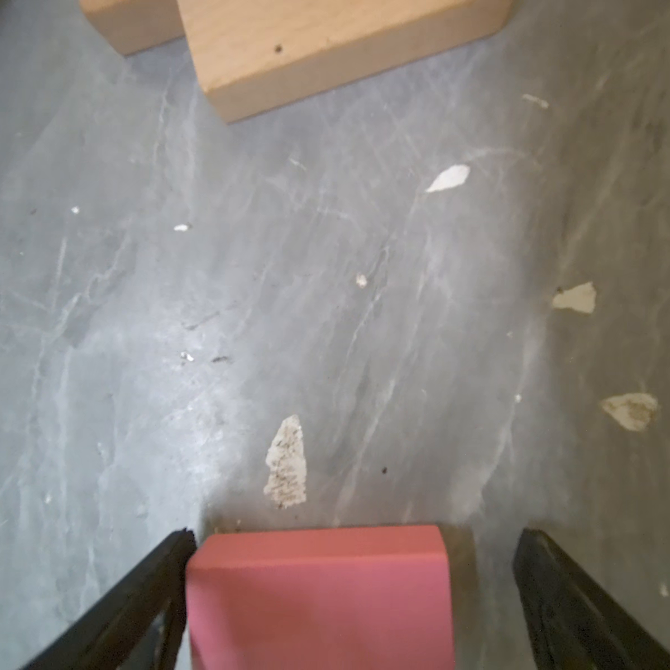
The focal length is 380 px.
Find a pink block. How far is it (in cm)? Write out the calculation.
Pixel: (297, 598)
Endpoints: (187, 605), (450, 597)
Size in pixels = sqrt((450 - 187)^2 + (605 - 597)^2) = 263 px
Real size: about 5.8 cm
Depth = focal length * real size / size in pixels = 380 * 5.8 / 263 = 8.4 cm
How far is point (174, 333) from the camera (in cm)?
10.0
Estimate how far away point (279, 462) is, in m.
0.10
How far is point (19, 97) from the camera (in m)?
0.10
